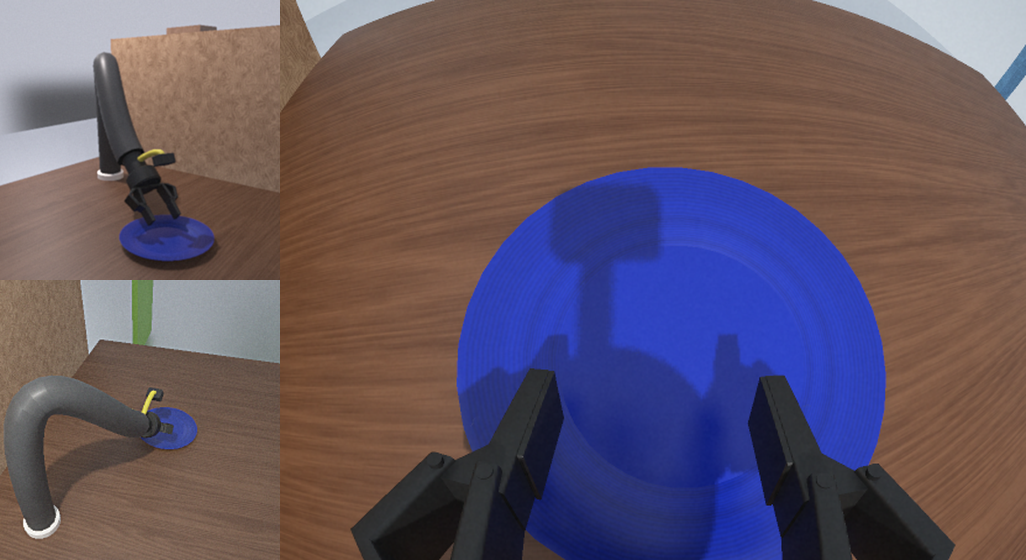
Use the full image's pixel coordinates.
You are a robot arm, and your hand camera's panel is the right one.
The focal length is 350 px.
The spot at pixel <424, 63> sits 25.2 centimeters from the camera.
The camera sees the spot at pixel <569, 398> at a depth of 14.2 centimeters.
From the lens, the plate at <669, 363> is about 15.3 centimeters away.
